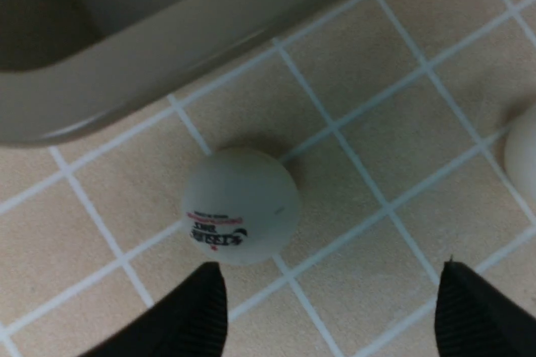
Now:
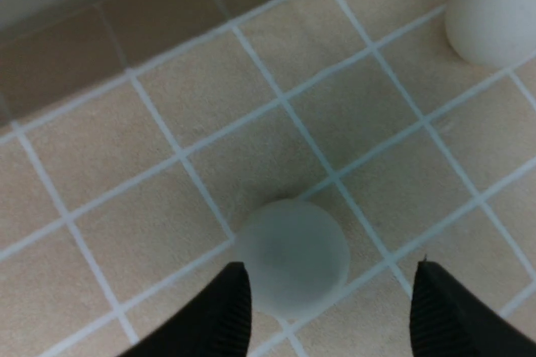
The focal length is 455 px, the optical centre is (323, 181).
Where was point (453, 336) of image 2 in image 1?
on the gripper
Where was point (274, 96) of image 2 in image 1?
[504, 10]
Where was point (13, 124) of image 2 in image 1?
[275, 40]
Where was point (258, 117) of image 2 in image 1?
[492, 31]
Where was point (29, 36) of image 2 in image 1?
out of view
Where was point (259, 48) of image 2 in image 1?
out of view
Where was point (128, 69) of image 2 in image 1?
out of view
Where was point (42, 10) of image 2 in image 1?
out of view
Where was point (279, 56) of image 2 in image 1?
out of view
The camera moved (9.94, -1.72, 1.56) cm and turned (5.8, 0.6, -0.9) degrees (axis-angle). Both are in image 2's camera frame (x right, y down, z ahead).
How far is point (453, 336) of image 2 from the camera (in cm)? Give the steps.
Match in image 1: it moves with the camera, so can't triangulate
Depth ≈ 8.7 cm
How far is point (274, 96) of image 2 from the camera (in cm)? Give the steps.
Match in image 1: (504, 10)
Lens distortion: small
With the camera's turn undone = (504, 10) rotated by (-5.8, -0.6, 0.9) degrees = (495, 64)
Shift in x = 495 - 274 = 221 px
Pixels from centre = 495 - 323 = 172 px
Depth = (focal length × move right - pixels from centre × move ahead) / shift = (455 × 9.94 - 172 × 1.56) / 221 = (4522.7 - 268.32) / 221 = 4254.38 / 221 = 19.3 cm
